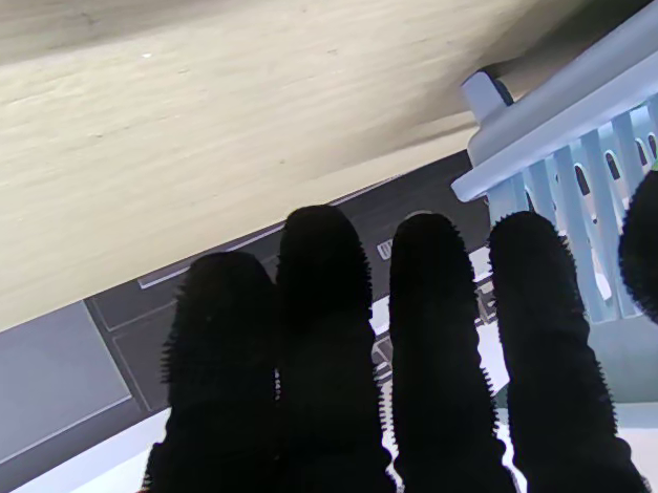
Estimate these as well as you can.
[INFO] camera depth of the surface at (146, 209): 33 centimeters
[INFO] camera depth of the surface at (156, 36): 18 centimeters
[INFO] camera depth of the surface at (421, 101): 34 centimeters
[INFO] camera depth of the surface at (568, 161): 27 centimeters
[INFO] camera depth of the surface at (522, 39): 31 centimeters
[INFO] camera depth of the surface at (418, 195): 59 centimeters
